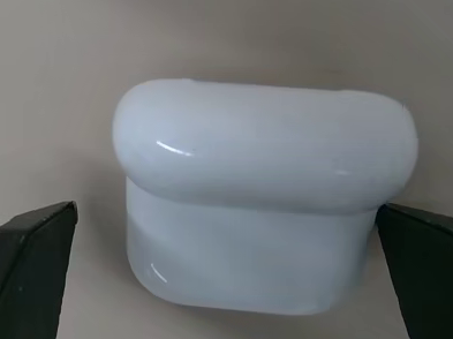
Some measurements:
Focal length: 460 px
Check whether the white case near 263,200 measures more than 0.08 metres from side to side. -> no
